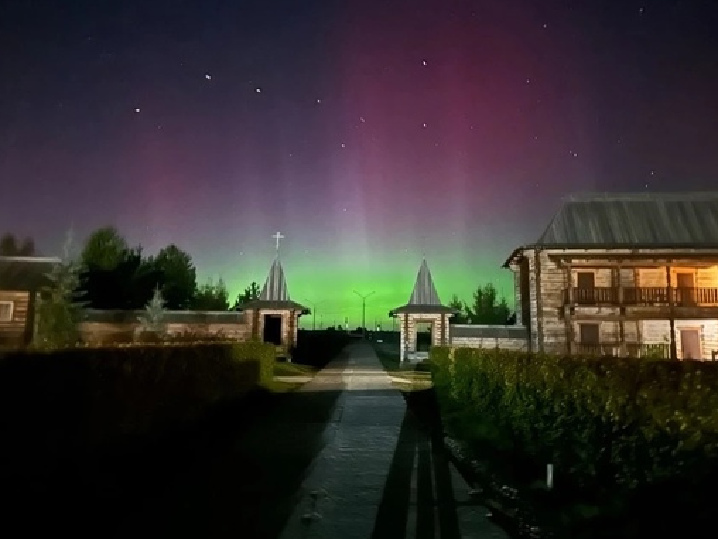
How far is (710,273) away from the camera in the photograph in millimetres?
30666

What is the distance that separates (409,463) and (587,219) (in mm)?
27757

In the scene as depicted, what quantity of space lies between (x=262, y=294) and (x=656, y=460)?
34.2 meters

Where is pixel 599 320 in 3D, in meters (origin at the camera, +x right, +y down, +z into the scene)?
(13.31, 2.82, 29.76)

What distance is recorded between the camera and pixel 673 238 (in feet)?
104

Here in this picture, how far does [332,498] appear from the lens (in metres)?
7.26

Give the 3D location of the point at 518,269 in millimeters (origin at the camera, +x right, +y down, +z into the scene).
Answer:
(11037, 7, 37524)

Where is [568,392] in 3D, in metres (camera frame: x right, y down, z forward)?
(2.80, 1.64, 7.20)

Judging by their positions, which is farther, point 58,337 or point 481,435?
point 58,337

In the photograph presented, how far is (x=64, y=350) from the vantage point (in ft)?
24.6

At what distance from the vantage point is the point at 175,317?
3578cm

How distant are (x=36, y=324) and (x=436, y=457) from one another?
33.8m

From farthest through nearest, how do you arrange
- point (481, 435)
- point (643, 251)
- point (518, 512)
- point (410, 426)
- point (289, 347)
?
point (289, 347) → point (643, 251) → point (410, 426) → point (481, 435) → point (518, 512)

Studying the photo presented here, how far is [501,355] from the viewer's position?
11382 mm

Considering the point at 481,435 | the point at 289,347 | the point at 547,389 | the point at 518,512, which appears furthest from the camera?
the point at 289,347

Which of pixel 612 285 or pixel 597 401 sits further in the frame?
pixel 612 285

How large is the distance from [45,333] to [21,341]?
648 centimetres

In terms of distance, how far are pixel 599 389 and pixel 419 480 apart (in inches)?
126

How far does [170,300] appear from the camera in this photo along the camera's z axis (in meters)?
63.1

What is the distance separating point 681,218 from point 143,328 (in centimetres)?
3375

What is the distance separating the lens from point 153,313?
34176 millimetres

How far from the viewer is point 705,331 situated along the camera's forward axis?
30410 millimetres

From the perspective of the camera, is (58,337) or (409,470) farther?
(58,337)
